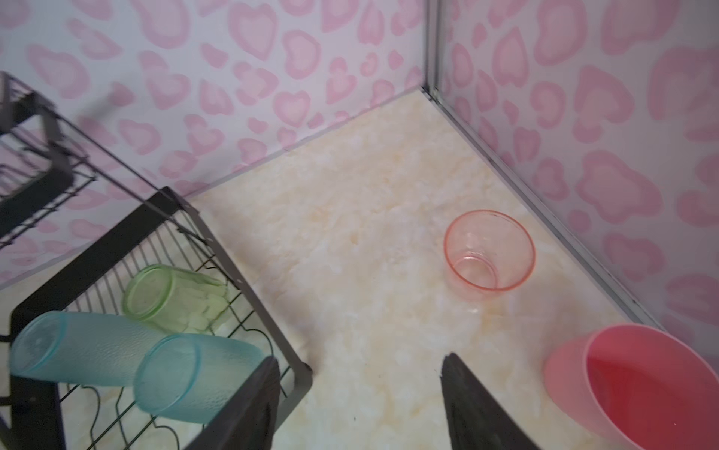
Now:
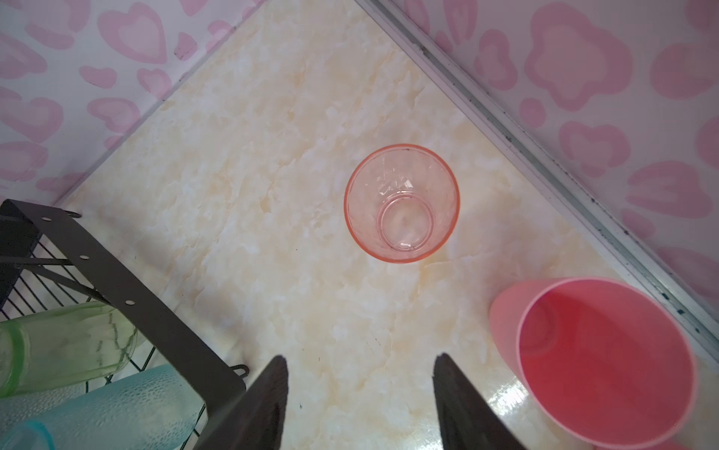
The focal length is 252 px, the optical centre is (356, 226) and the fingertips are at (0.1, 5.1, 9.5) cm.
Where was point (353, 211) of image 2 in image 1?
[446, 251]
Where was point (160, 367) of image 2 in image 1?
[248, 343]
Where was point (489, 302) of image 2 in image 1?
[544, 360]
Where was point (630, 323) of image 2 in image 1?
[677, 377]
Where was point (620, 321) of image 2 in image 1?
[668, 377]
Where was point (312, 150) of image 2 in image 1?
[400, 208]
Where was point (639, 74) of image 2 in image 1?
[667, 205]
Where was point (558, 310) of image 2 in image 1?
[609, 379]
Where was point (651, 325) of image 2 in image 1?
[694, 374]
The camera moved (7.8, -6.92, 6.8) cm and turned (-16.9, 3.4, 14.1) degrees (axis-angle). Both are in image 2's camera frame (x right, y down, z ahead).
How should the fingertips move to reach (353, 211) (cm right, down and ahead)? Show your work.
In image 1: (446, 251)
Lens distortion: small
Corrected for the turn = (446, 251) rotated by (16.9, -3.4, -14.1) degrees = (426, 156)
Parallax in x = 426 - 353 = 73 px
Pixels from centre = 426 - 356 = 70 px
Depth = (focal length * move right - pixels from centre * move ahead) / parallax = (252 * 7.8 - 70 * 6.8) / 73 = (1965.6 - 476) / 73 = 1489.6 / 73 = 20.4 cm
Right of the camera = (x - centre x) * depth / focal length = (353 - 356) * 20.4 / 252 = -0.2 cm
Down from the camera = (y - centre y) * depth / focal length = (211 - 226) * 20.4 / 252 = -1.2 cm
From the fingertips = (right, down, depth) - fingertips = (-0.2, -1.2, 20.4) - (0.1, 5.1, 9.5) = (-0.3, -6.3, 10.9) cm
Would closing now pinch that exact spot? no
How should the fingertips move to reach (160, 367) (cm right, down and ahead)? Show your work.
In image 1: (248, 343)
Lens distortion: small
Corrected for the turn = (248, 343) rotated by (16.9, -3.4, -14.1) degrees = (263, 286)
Parallax in x = 263 - 160 = 103 px
Pixels from centre = 263 - 356 = -93 px
Depth = (focal length * move right - pixels from centre * move ahead) / parallax = (252 * 7.8 - (-93) * 6.8) / 103 = (1965.6 - (-632.4)) / 103 = 2598 / 103 = 25.2 cm
Right of the camera: about -19.8 cm
Down from the camera: about 13.2 cm
From the fingertips = (right, down, depth) - fingertips = (-19.8, 13.2, 25.2) - (0.1, 5.1, 9.5) = (-19.9, 8.1, 15.7) cm
Would closing now pinch that exact spot? no
